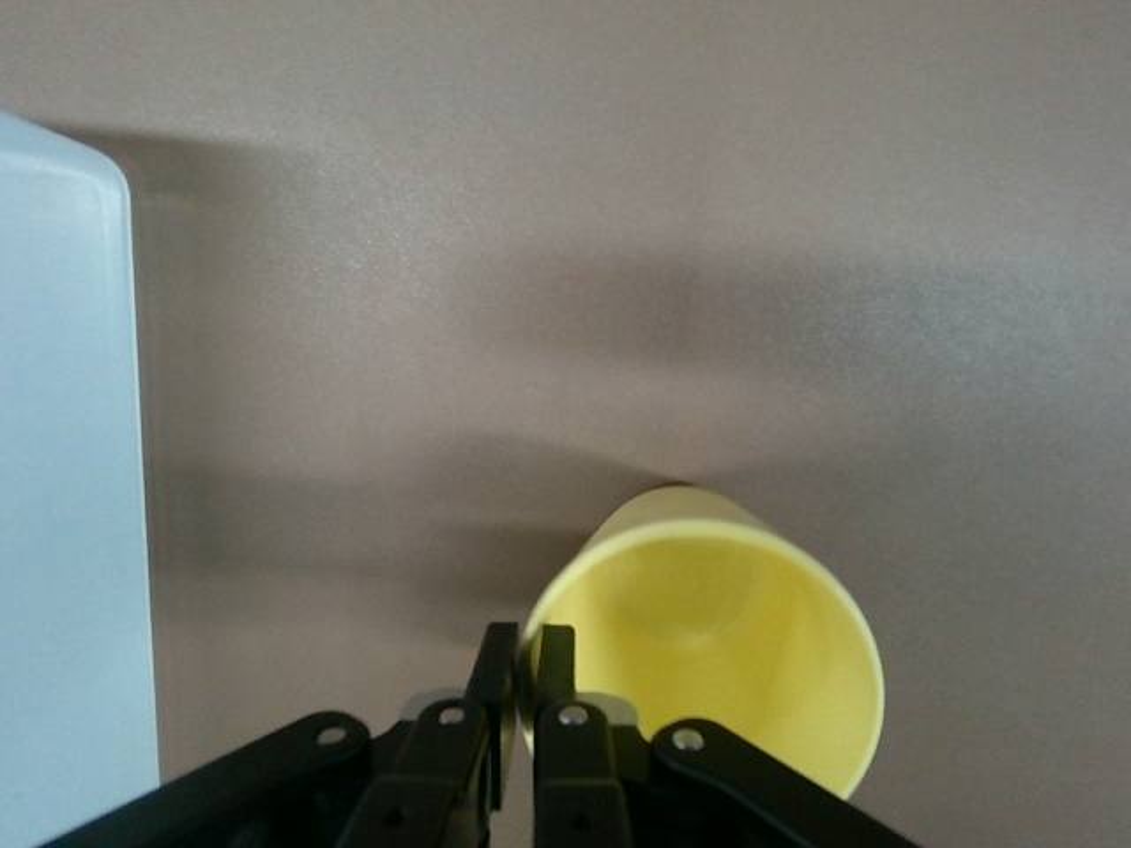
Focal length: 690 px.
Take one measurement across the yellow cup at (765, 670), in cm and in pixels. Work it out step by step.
True size: about 7.8 cm
Endpoints: (584, 548), (876, 745)
Apparent size = sqrt((876 - 584)^2 + (745 - 548)^2) = 352 px
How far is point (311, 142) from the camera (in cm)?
19.4
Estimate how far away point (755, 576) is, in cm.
21.2
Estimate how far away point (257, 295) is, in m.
0.20
